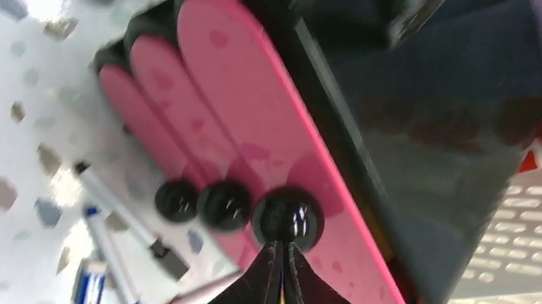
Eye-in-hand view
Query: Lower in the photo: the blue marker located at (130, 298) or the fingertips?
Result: the blue marker located at (130, 298)
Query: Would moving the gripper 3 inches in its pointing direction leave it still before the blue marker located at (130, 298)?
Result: no
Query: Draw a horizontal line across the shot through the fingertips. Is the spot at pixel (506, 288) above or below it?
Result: below
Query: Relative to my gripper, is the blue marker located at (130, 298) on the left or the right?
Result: left
